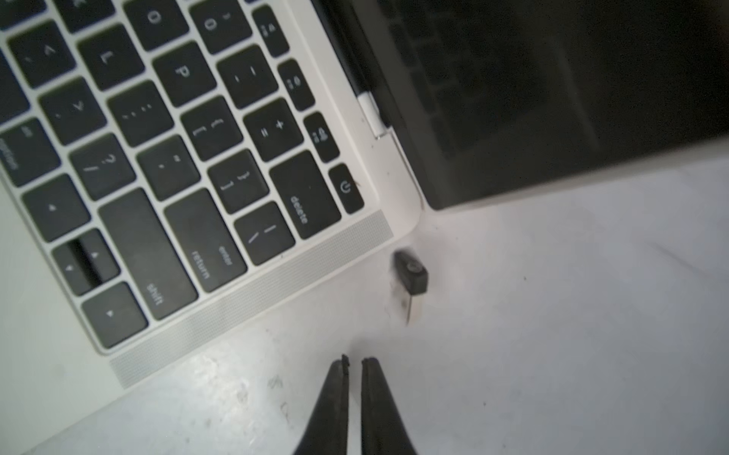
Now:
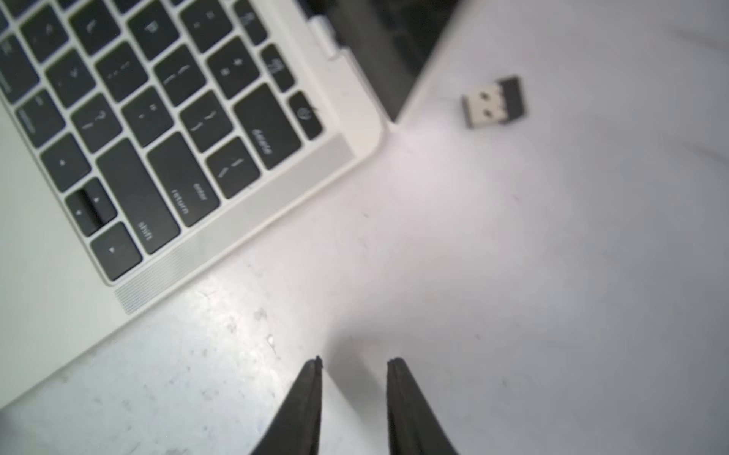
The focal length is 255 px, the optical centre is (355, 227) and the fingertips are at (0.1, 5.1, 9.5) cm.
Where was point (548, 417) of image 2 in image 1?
out of view
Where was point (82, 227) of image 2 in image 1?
[73, 285]
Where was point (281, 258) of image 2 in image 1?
[305, 327]
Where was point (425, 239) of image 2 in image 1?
[447, 314]
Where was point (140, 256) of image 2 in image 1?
[146, 322]
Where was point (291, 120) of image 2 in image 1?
[332, 191]
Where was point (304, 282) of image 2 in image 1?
[326, 350]
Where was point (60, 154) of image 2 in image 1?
[50, 197]
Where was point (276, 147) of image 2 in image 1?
[313, 217]
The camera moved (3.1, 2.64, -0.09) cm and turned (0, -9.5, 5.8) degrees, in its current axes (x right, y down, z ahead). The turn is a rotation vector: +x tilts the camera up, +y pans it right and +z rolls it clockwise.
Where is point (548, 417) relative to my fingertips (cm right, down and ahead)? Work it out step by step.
Match in image 1: out of view, so can't triangulate
Estimated depth ≈ 10.1 cm
Right of the camera ≈ 7.7 cm
Down from the camera ≈ 7.0 cm
From the fingertips = (right, down, depth) - fingertips = (7.7, 7.0, 10.1) - (0.1, 5.1, 9.5) = (7.6, 1.9, 0.6) cm
If I closed now, would that point be between the fingertips? no
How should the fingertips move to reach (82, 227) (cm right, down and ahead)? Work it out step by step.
Match in image 1: (73, 285)
Lens distortion: small
Without the rotation = (73, 285) rotated by (0, 9.5, -5.8) degrees = (159, 299)
Parallax in x = 159 - 82 = 77 px
Pixels from centre = 159 - 355 = -196 px
Depth = (focal length * move right - pixels from centre * move ahead) / parallax = (255 * 3.1 - (-196) * (-0.09)) / 77 = (790.5 - 17.64) / 77 = 772.86 / 77 = 10.0 cm
Right of the camera = (x - centre x) * depth / focal length = (82 - 355) * 10.0 / 255 = -10.7 cm
Down from the camera = (y - centre y) * depth / focal length = (227 - 227) * 10.0 / 255 = 0.0 cm
From the fingertips = (right, down, depth) - fingertips = (-10.7, 0.0, 10.0) - (0.1, 5.1, 9.5) = (-10.8, -5.1, 0.5) cm
If I closed now, would that point be between the fingertips? no
